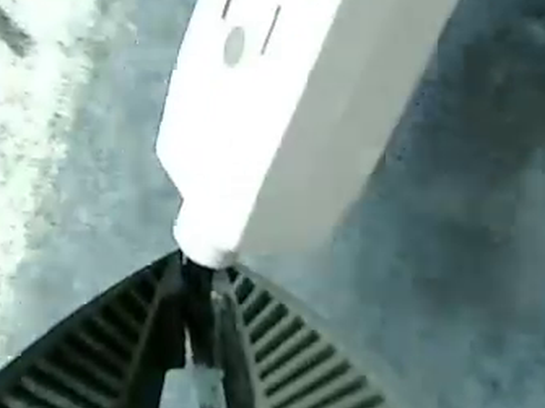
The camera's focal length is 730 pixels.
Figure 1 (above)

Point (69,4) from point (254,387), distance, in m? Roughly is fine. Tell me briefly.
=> Around 0.09 m.
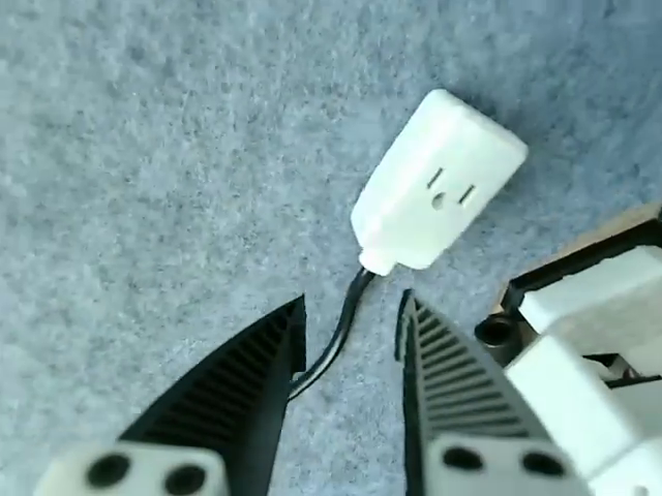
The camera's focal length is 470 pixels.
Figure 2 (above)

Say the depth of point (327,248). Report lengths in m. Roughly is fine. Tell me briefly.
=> Depth: 0.16 m.
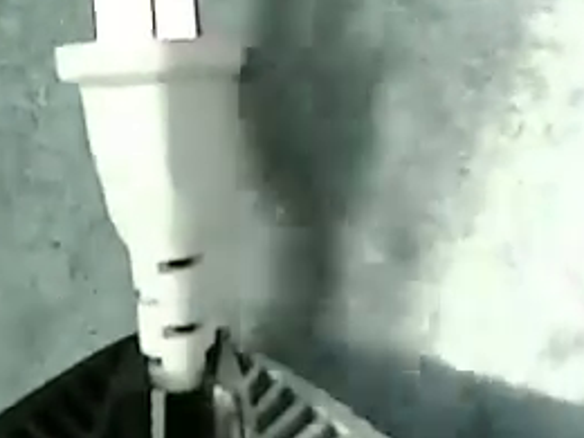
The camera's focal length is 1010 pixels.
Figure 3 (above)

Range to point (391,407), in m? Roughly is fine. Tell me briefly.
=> Roughly 0.12 m.
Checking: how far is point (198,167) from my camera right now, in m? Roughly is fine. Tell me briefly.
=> 0.11 m.
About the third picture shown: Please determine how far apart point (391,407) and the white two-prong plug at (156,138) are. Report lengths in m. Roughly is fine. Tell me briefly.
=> It comes to 0.04 m.
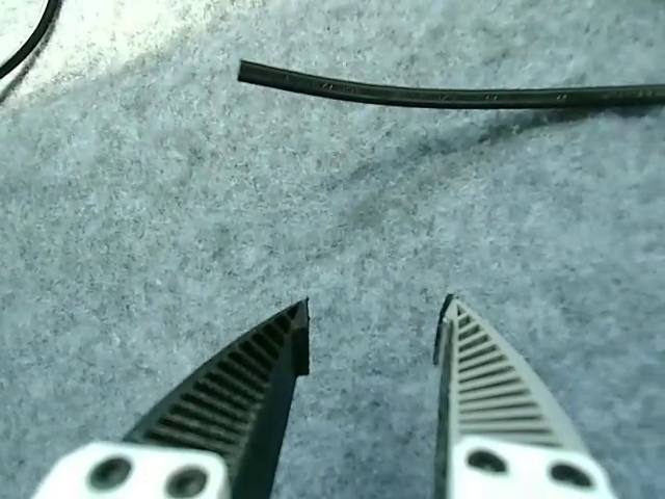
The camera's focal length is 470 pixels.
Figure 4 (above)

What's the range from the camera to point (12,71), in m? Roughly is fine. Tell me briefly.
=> Roughly 0.20 m from the viewpoint.
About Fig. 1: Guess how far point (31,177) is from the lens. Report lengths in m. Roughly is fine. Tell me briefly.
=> It's about 0.16 m away.
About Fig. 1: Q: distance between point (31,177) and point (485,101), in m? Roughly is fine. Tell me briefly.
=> They're about 0.10 m apart.
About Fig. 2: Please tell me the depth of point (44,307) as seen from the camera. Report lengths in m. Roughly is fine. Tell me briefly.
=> 0.15 m or so.
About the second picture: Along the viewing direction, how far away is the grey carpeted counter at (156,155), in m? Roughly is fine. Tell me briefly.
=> I'd say 0.13 m.
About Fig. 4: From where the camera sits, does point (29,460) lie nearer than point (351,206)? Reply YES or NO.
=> NO
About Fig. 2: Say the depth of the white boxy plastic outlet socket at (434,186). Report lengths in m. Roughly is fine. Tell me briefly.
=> Estimated at 0.13 m.
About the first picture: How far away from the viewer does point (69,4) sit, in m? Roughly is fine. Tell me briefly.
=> Approximately 0.15 m.
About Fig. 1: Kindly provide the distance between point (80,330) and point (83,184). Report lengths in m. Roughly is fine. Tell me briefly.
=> Straight line: 0.06 m.
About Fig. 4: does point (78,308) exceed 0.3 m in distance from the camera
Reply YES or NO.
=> NO
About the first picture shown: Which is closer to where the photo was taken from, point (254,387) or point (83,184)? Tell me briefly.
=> Going with point (254,387).
